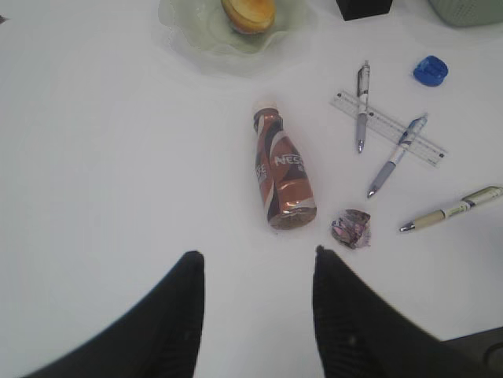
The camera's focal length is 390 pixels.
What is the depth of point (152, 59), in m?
0.570
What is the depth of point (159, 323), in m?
0.079
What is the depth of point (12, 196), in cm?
48.2
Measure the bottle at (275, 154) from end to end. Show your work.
True span: about 16.2 cm
Edge pixels: (261, 102), (295, 227)
Span in pixels = sqrt((295 - 261)^2 + (227 - 102)^2) = 130 px
